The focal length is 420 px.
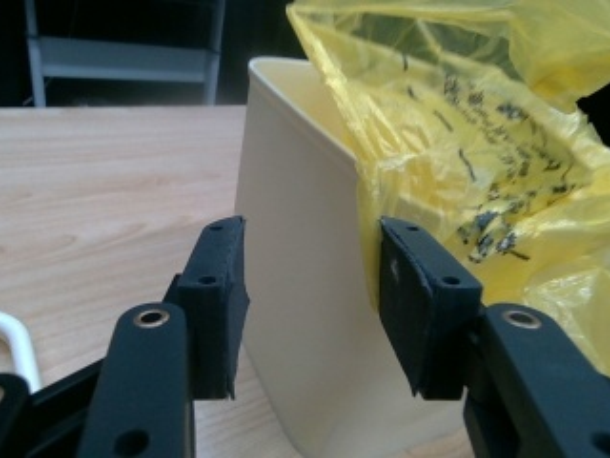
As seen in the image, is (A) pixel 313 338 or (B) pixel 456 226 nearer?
(B) pixel 456 226

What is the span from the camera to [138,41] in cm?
177.7

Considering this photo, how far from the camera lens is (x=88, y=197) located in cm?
31.6

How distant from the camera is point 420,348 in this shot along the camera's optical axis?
3.06 inches

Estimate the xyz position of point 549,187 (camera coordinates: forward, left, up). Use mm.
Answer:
(169, -95, 16)

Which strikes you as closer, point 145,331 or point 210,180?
point 145,331

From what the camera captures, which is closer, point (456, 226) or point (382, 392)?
point (456, 226)

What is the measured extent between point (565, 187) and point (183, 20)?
1979 millimetres

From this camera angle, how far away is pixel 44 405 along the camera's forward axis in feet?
0.185

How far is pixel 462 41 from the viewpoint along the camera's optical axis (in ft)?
0.584

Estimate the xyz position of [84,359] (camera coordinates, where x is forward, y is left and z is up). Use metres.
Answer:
(0.204, 0.114, -0.068)

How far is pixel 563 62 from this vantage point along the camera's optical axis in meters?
0.183

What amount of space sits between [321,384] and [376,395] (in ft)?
0.075

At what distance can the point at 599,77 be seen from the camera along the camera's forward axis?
18.5 cm

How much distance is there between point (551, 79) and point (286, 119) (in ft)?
0.381

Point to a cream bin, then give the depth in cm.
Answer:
[294,189], 17.0 cm

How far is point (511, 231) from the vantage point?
14.1 centimetres

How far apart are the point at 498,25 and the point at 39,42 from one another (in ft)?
5.774
